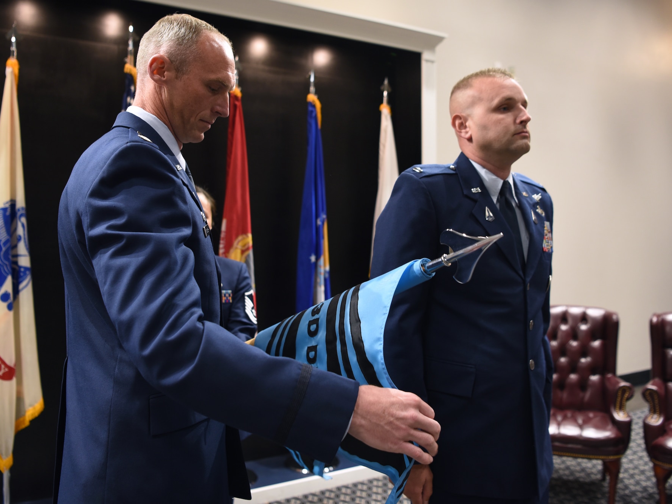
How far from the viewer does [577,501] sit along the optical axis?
8.84 feet

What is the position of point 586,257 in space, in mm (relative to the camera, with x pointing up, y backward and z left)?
(-51, -4741, -2434)

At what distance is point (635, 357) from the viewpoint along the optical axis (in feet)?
16.4

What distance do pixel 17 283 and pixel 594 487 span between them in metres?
3.40

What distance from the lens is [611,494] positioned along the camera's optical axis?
8.36ft

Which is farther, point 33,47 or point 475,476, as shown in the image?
point 33,47

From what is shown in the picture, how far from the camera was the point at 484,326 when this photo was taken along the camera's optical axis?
140 centimetres

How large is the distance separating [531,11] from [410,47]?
1.66 metres

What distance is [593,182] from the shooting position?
15.6ft

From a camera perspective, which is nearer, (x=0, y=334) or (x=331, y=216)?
(x=0, y=334)

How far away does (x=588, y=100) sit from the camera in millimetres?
4702

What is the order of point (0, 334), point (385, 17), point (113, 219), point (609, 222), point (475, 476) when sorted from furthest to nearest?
1. point (609, 222)
2. point (385, 17)
3. point (0, 334)
4. point (475, 476)
5. point (113, 219)

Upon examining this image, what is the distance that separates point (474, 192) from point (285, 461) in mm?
2442

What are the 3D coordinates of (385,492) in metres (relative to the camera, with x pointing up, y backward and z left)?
(-1.44, -2.92, -0.30)

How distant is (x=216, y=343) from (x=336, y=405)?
0.19 metres

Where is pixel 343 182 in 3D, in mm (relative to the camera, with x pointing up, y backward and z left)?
(505, -3578, -59)

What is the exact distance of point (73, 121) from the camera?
2.87 meters

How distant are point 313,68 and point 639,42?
148 inches

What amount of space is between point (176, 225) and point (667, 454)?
9.54ft

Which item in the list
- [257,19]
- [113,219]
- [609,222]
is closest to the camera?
[113,219]

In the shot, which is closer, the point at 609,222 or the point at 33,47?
the point at 33,47

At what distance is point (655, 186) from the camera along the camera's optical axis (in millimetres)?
5161

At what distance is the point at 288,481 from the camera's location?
9.57ft
